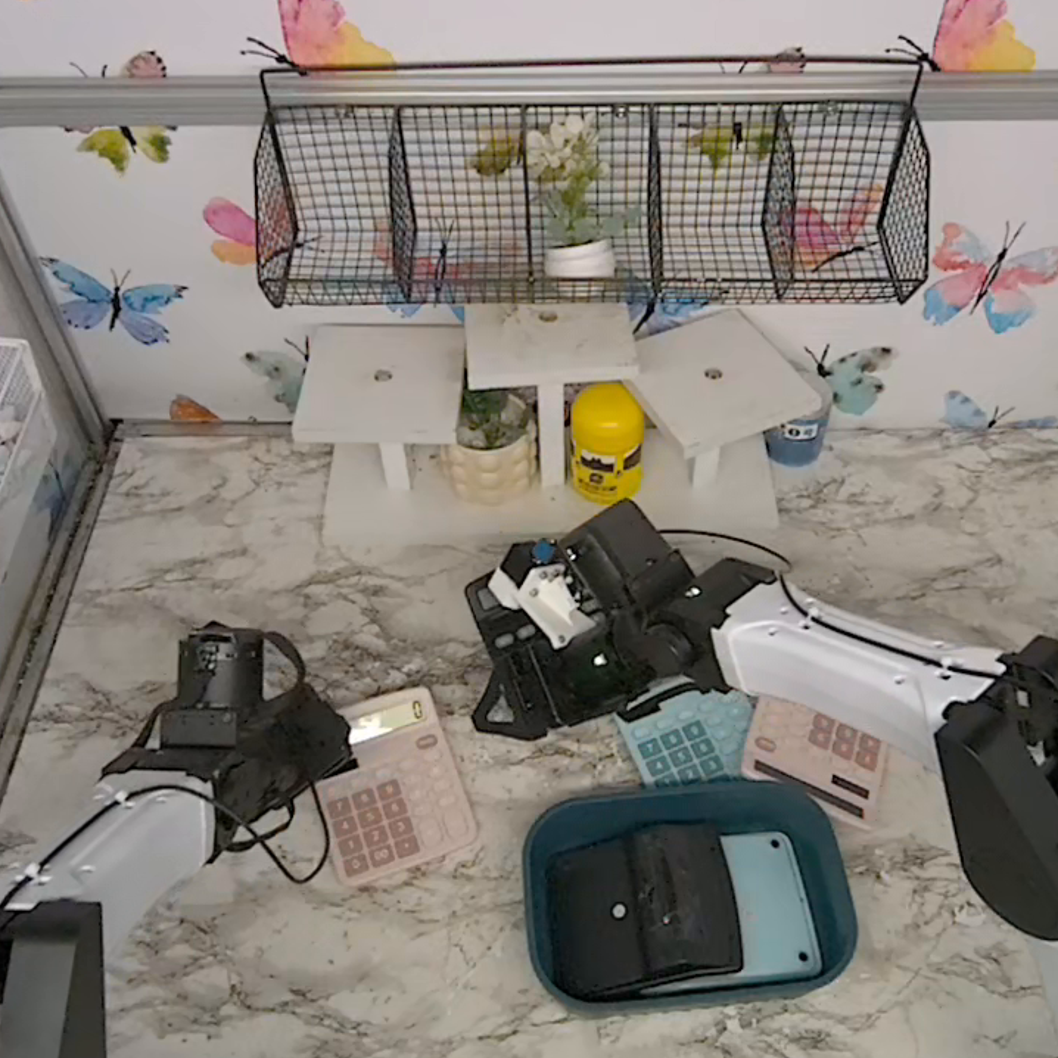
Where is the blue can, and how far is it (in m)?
(799, 442), 1.169 m
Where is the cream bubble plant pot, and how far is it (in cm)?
(492, 457), 109.8 cm
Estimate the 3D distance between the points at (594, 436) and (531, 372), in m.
0.143
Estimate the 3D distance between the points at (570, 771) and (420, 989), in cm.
21.8
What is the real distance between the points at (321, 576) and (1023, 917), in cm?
74.2
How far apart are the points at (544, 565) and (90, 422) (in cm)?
64.6
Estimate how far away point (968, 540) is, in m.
1.139
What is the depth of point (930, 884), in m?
0.909
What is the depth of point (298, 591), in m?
1.094
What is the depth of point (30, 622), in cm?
113.2
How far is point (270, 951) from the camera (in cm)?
87.6
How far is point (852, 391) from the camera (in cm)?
120.7
